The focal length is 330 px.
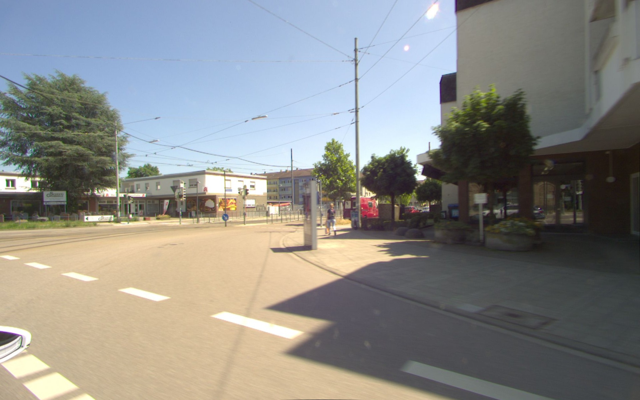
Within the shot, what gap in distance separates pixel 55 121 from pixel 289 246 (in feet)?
141

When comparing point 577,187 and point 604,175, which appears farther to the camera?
point 577,187

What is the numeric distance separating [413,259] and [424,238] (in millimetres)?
4845

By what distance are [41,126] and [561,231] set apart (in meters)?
48.6

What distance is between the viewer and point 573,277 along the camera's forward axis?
6.32 metres

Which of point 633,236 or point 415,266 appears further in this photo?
point 633,236

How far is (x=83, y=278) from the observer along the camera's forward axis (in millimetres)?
7343

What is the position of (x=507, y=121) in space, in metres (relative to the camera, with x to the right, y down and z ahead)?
(5.33, -2.31, 9.34)

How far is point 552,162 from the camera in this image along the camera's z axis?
13.7 m

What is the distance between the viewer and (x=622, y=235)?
40.6 ft

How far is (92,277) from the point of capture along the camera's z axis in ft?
24.4

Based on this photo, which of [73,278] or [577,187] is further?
[577,187]

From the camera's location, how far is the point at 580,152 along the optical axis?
13.0 m

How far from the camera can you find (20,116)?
4004cm

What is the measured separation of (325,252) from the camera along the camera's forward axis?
10.7 meters

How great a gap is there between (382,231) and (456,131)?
8.82 metres

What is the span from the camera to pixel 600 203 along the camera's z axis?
1272 cm

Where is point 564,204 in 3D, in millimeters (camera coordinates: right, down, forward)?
(11345, -74, 15190)

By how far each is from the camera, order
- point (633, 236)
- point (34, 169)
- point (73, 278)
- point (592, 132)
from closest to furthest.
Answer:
point (73, 278) < point (592, 132) < point (633, 236) < point (34, 169)

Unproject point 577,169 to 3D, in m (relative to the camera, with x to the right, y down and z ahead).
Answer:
(11.09, -1.52, 14.11)

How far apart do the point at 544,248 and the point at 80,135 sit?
49302 mm

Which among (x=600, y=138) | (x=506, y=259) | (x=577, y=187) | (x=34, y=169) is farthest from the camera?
(x=34, y=169)

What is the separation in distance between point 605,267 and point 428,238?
654cm
